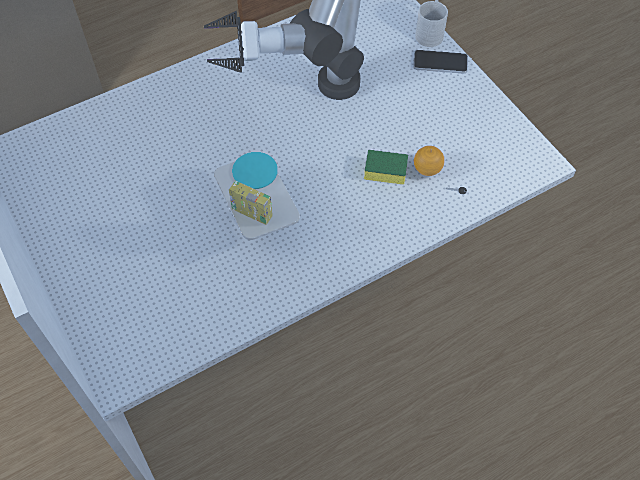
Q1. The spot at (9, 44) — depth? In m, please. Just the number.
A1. 2.77

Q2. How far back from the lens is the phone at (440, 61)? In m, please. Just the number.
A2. 2.10

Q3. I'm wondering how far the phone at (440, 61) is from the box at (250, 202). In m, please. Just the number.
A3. 0.74

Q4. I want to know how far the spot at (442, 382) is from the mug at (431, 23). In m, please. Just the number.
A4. 1.12

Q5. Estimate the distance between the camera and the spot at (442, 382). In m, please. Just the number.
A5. 2.53

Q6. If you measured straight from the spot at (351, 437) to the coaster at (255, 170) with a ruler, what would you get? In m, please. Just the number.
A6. 1.02

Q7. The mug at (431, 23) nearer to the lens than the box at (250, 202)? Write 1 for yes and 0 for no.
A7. 0

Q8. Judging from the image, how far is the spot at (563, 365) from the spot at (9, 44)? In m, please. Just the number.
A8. 2.17

